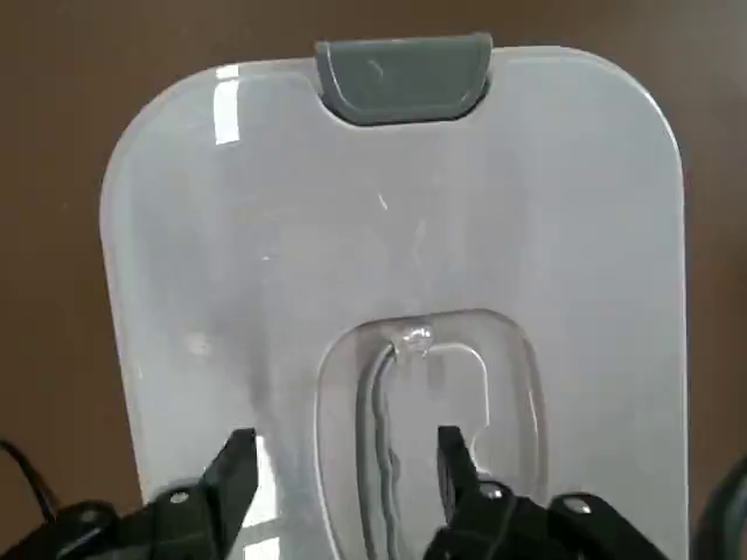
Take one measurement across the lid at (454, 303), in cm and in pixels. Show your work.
Physical size ≈ 23.1 cm
Edge pixels: (112, 307), (683, 301)
Apparent size = √((683 - 112)² + (307 - 301)²) = 571 px
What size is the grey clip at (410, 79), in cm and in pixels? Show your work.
Physical size ≈ 6.0 cm
Edge pixels: (322, 85), (485, 75)
Apparent size = √((485 - 322)² + (85 - 75)²) = 163 px
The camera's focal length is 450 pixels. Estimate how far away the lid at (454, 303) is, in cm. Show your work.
Depth = focal length × physical size / apparent size = 450 × 23.1 / 571 = 18.2 cm
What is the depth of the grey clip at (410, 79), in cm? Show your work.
Depth = focal length × physical size / apparent size = 450 × 6.0 / 163 = 16.6 cm
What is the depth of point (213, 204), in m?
0.167
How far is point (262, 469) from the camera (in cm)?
18.4
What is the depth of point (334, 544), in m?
0.193
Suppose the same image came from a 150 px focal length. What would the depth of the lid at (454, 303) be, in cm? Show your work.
Depth = focal length × physical size / apparent size = 150 × 23.1 / 571 = 6.1 cm
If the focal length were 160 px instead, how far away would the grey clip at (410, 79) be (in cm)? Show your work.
Depth = focal length × physical size / apparent size = 160 × 6.0 / 163 = 5.9 cm
